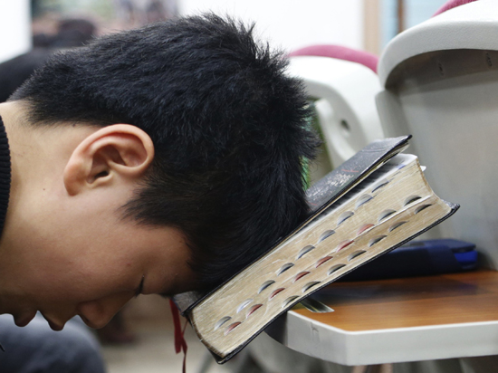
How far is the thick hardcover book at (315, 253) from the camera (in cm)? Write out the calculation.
Edge pixels: (190, 324), (424, 169)
Physical span ≈ 19.6 cm
Apparent span = √((424 − 190)² + (324 − 169)²) = 281 px
Focal length ≈ 1640 px
Depth = focal length × physical span ÷ apparent span = 1640 × 19.6 ÷ 281 = 114.4 cm
